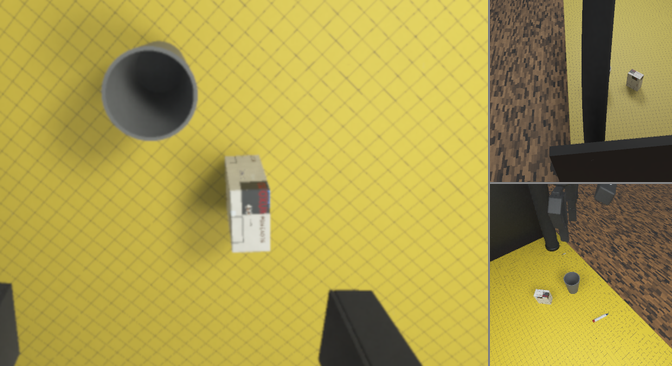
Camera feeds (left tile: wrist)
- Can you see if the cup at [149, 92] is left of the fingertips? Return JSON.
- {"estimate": true}
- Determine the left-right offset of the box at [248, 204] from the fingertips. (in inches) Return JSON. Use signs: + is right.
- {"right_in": 2.5}
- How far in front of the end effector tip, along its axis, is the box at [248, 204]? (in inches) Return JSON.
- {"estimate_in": 12.2}
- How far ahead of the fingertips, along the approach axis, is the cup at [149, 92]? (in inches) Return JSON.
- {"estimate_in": 15.4}
